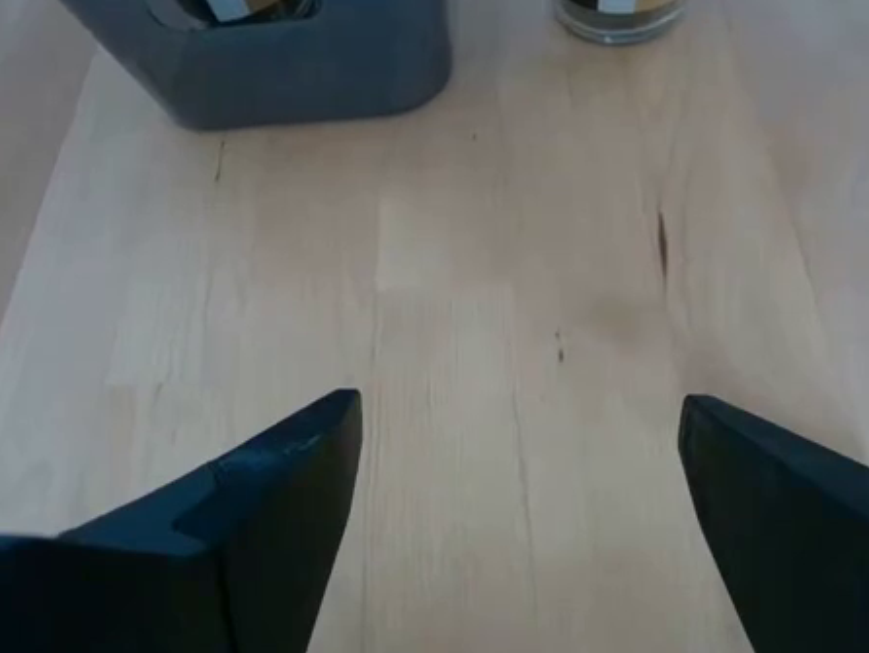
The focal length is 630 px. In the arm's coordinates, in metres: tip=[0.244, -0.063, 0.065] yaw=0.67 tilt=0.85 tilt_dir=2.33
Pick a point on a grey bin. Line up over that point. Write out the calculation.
Grey bin: pixel (355, 61)
Spot straight below the gripper: (519, 513)
Error right in the image ≈ -0.048 m
Error up in the image ≈ 0.147 m
Image right, in the arm's axes = (cos(yaw), sin(yaw)) = (cos(0.67), sin(0.67)) = (0.784, 0.621)
Image up, in the arm's axes = (-sin(yaw), cos(yaw)) = (-0.621, 0.784)
Move = error right * image right + error up * image up = -0.048 * (0.784, 0.621) + 0.147 * (-0.621, 0.784) = (-0.129, 0.085) m
New position = tip + move = (0.244, -0.063) + (-0.129, 0.085) = (0.115, 0.022) m
Distance to move = sqrt((-0.129)^2 + 0.085^2) = 0.154 m
Lined up before the move (within 0.02 m)? 0.154 >= 0.02, so no
